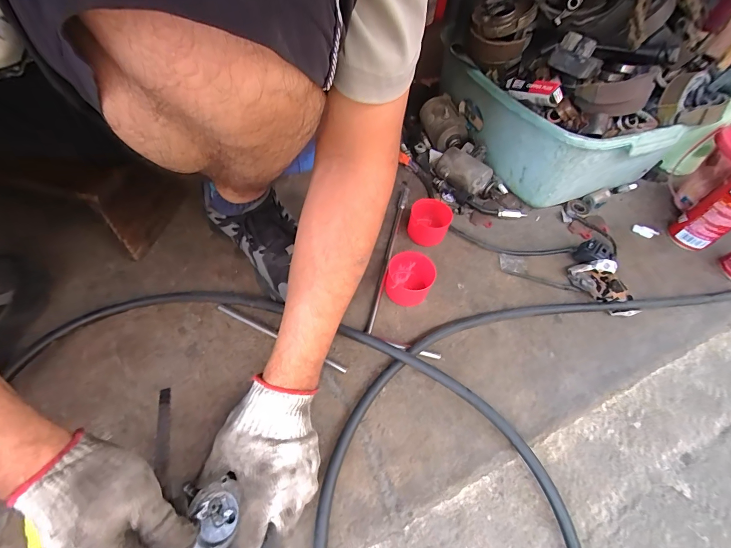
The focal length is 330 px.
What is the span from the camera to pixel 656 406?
1.456ft

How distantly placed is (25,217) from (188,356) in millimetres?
402

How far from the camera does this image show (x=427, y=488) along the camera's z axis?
0.359 metres

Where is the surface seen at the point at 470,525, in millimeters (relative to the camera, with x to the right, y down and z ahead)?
(112, 268, 355)

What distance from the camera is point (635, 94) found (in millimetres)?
500

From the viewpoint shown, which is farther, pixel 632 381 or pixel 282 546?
pixel 632 381

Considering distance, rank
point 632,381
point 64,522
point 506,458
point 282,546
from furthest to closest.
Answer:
point 632,381 > point 506,458 > point 282,546 > point 64,522

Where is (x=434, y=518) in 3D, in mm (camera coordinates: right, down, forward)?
(73, 259, 352)

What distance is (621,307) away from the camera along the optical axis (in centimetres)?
50.7

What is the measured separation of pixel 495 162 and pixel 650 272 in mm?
322

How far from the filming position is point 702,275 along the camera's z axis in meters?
0.561

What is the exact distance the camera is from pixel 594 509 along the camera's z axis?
0.380 m

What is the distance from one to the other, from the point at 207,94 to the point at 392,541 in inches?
16.22

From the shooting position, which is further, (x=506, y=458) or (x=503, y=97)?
(x=503, y=97)

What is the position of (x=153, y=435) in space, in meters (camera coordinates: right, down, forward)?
(-0.238, 0.182, 0.374)

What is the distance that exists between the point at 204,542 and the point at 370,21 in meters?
0.434

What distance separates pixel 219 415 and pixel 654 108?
0.785m

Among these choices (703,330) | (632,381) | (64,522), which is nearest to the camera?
(64,522)

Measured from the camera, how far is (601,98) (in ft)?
1.630

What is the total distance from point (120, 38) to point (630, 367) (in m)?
0.601

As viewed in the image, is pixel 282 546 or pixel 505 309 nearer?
pixel 282 546

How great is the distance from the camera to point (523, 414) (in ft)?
1.367

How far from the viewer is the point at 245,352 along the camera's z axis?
426 millimetres
